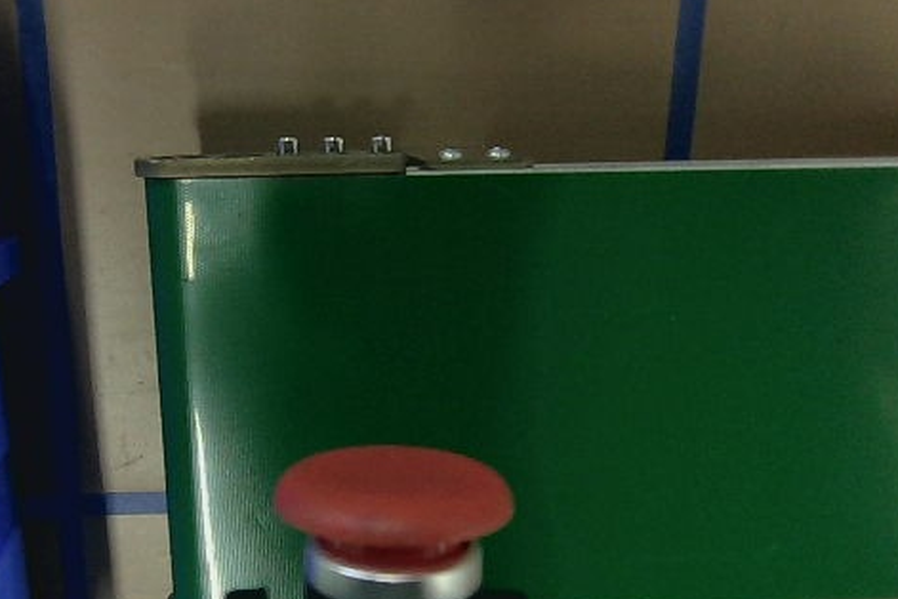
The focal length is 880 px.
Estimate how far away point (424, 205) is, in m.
0.268
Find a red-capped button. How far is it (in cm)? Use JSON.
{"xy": [380, 496], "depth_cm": 14.6}
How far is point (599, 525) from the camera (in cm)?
29.7
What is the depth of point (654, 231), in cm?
27.2
